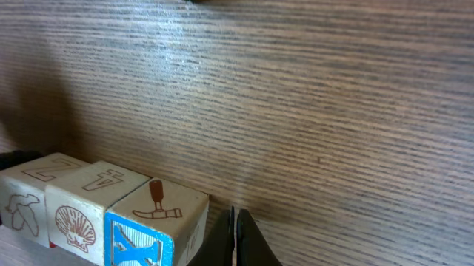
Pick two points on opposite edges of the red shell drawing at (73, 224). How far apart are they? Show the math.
Real span: about 1.8 cm
Edge pixels: (62, 206), (87, 245)
Span in the image = sqrt((87 - 62)^2 + (245 - 206)^2) = 46 px
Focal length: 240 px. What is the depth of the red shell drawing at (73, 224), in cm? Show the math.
Distance from the camera = focal length * real span / span in the image = 240 * 1.8 / 46 = 9.4 cm
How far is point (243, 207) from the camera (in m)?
0.104
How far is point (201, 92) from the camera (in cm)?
9.7
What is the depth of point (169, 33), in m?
0.094
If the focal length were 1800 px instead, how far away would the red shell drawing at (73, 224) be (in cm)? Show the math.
Distance from the camera = focal length * real span / span in the image = 1800 * 1.8 / 46 = 70.4 cm
